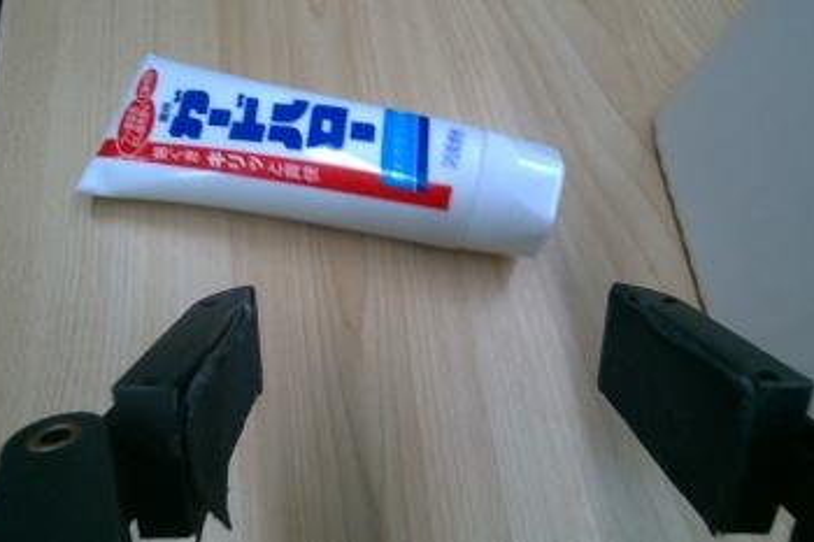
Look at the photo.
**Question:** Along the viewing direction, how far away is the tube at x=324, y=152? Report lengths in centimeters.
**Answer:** About 15.5 centimeters.

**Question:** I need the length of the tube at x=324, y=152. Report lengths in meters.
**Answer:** 0.149 meters, roughly.

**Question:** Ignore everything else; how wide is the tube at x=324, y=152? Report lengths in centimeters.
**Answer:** That'd be about 4.0 centimeters.

